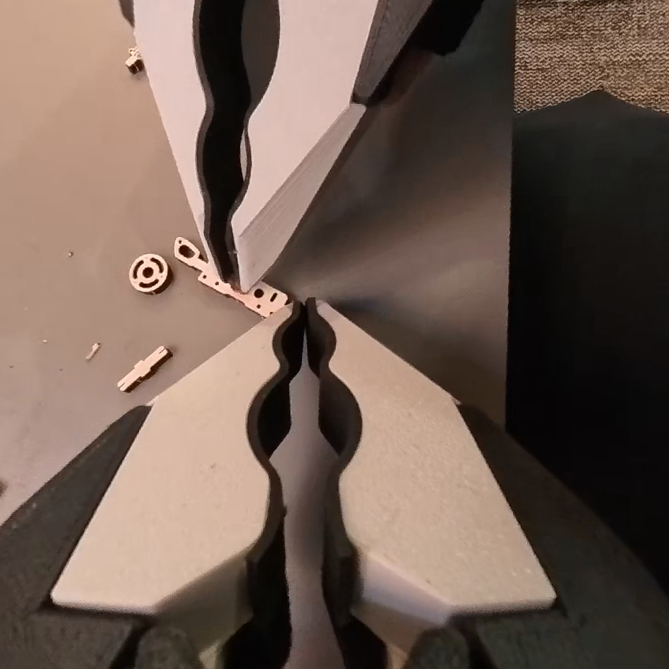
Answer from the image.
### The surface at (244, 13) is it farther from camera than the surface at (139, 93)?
No.

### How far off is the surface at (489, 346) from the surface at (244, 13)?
10.7 centimetres.

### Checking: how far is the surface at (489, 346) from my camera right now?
15.1 centimetres.

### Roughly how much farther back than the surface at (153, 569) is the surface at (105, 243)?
10.9 centimetres.

